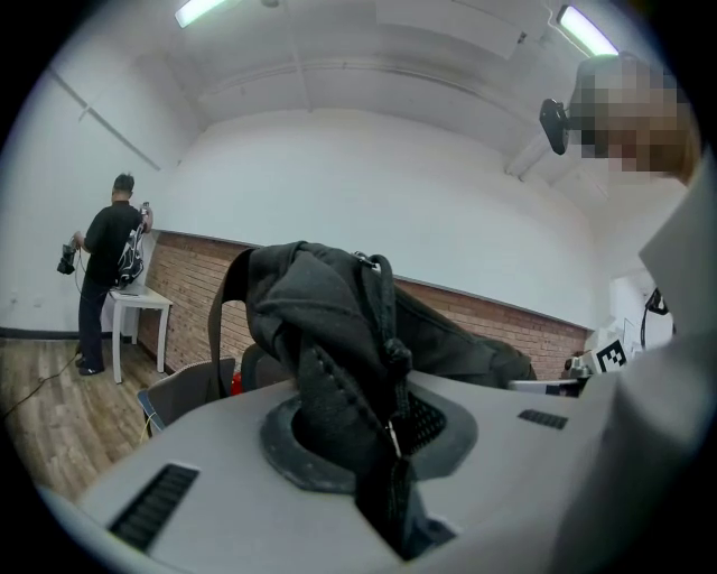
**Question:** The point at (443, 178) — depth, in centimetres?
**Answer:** about 110.2cm

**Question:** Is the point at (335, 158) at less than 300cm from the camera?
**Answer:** yes

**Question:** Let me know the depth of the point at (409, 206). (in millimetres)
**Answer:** about 1067mm

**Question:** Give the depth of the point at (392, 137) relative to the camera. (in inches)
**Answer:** about 45.5in

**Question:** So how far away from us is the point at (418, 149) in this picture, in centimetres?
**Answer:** about 113.9cm

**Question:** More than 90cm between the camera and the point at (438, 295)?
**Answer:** yes

